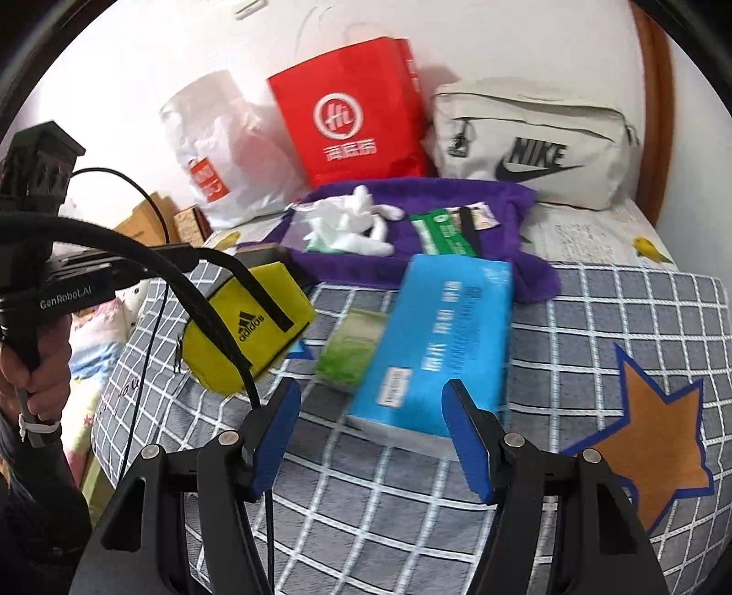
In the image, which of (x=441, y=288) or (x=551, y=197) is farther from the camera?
(x=551, y=197)

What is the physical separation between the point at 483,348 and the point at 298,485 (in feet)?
0.571

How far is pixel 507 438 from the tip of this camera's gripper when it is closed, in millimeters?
69

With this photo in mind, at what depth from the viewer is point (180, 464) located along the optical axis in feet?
0.198

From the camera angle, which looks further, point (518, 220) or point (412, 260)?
point (518, 220)

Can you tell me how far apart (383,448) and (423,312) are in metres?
0.105

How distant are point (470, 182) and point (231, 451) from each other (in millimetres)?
425

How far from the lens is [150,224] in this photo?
0.759m

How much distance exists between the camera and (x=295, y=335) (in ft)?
0.668

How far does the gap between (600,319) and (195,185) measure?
0.702 metres

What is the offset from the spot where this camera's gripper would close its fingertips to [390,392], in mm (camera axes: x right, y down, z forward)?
(10, 12, 36)

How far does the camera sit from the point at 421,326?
0.628 feet

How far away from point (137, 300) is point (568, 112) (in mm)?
1555

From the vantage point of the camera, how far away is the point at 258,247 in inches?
12.75

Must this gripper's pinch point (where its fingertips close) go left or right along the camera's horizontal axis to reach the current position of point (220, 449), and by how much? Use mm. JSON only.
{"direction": "left", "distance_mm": 45}

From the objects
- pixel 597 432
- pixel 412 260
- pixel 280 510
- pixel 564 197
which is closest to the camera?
pixel 597 432

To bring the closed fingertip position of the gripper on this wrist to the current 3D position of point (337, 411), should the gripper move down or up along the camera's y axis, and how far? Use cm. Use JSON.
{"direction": "down", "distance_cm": 4.6}

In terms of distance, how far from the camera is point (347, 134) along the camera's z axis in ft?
1.315

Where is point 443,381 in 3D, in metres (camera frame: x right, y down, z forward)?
(0.043, 0.041, 0.159)

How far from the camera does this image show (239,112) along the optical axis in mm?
378

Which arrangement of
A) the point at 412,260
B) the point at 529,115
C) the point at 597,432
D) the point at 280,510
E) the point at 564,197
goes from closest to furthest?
the point at 597,432, the point at 280,510, the point at 412,260, the point at 529,115, the point at 564,197

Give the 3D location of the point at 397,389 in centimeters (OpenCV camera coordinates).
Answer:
(1.6, 4.7, 16.5)

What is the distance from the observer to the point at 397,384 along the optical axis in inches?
6.58

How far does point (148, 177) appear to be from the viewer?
0.732 metres

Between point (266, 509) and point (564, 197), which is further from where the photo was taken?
point (564, 197)

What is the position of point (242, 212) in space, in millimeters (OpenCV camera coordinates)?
(-261, -201, 503)

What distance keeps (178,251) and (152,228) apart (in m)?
0.960
